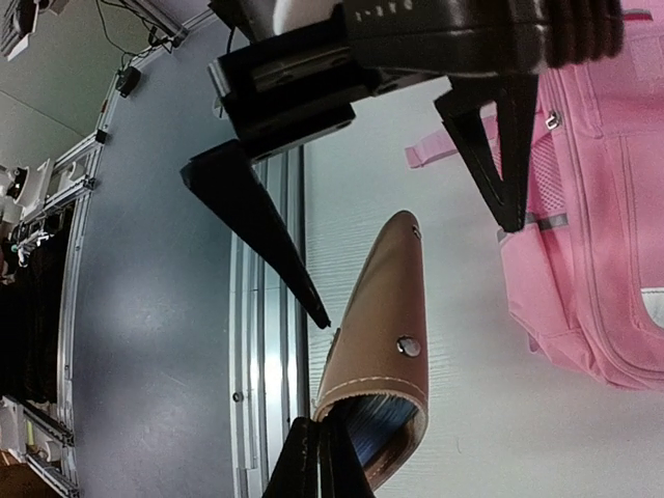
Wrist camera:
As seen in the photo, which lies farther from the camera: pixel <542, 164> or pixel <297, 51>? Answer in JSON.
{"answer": "pixel <542, 164>"}
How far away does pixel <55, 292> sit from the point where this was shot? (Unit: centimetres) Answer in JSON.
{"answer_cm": 76.8}
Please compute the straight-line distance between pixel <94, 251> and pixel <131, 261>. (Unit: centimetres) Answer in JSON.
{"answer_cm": 14.0}
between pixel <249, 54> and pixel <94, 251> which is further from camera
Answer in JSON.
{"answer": "pixel <94, 251>"}
